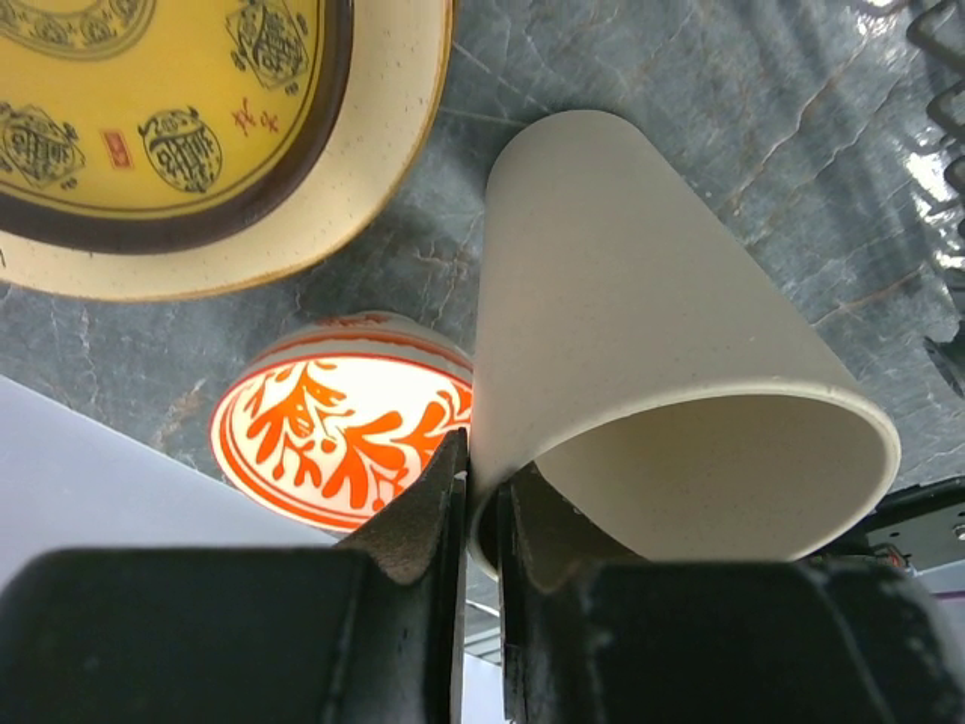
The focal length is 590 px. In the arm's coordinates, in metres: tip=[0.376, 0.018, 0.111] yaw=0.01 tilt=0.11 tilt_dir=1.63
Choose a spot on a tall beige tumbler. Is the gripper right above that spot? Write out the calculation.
Tall beige tumbler: at (668, 391)
Where the gripper would land: (487, 227)
Error right in the picture ≈ 0.030 m
Error up in the picture ≈ 0.052 m (measured parallel to the ground, though from here the point appears below the landing spot)
Picture right, in the arm's axes = (cos(yaw), sin(yaw)) = (cos(0.01), sin(0.01)) = (1.000, 0.010)
Picture up, in the arm's axes = (-sin(yaw), cos(yaw)) = (-0.010, 1.000)
Move = error right · picture right + error up · picture up = 0.030 · (1.000, 0.010) + 0.052 · (-0.010, 1.000) = (0.029, 0.052) m
Goal = tip + move = (0.376, 0.018) + (0.029, 0.052) = (0.405, 0.070) m
Length of the move = √(0.029² + 0.052²) = 0.060 m
Lined up (within 0.02 m)? 0.060 ≥ 0.02, so no
